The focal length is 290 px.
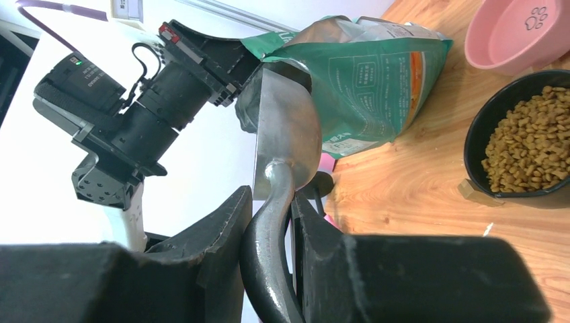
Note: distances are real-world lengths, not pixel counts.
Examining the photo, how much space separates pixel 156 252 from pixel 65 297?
39 millimetres

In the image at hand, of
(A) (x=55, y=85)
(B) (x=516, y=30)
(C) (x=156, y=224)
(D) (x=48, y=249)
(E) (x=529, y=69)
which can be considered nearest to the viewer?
(D) (x=48, y=249)

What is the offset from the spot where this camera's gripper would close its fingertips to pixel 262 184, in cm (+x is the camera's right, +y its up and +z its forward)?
(-0.4, 0.5, 0.3)

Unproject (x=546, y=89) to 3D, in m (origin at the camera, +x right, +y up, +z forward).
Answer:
(0.253, 0.067, 0.273)

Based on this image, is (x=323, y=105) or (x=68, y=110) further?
(x=323, y=105)

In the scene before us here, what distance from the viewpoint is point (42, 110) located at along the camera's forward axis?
273 millimetres

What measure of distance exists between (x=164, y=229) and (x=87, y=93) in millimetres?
637

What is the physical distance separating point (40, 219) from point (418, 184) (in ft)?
2.965

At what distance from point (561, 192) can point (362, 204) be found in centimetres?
42.9

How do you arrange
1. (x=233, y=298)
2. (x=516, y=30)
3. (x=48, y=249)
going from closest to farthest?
(x=48, y=249) < (x=233, y=298) < (x=516, y=30)

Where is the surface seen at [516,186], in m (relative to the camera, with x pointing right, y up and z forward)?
(0.211, -0.024, 0.257)

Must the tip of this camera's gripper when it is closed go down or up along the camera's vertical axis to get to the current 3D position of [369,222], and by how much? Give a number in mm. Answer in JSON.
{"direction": "down", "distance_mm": 112}

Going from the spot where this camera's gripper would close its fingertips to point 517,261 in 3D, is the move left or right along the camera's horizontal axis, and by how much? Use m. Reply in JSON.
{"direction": "right", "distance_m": 0.033}

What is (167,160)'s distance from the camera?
852 millimetres

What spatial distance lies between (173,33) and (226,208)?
0.241 meters

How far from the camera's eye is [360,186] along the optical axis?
0.683 m

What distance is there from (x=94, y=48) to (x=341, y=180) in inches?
31.67

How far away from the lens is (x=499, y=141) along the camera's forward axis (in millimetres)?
290

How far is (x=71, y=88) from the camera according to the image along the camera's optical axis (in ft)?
0.848

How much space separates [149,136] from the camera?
29.5cm

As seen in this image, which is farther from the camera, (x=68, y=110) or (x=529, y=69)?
(x=529, y=69)

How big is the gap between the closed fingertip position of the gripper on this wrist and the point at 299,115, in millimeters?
49

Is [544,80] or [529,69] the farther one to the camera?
[529,69]

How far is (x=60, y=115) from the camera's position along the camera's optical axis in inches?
10.84

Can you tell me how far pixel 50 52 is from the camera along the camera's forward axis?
80.8 cm

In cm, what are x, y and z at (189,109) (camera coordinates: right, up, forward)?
(-9.9, 5.4, 30.7)

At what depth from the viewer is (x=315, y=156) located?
0.169m
